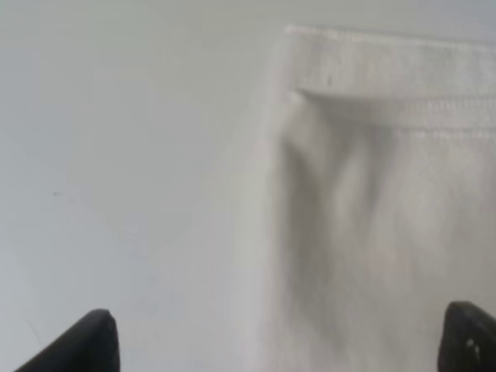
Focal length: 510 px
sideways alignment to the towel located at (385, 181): Right 68 millimeters
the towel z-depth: 287 millimeters
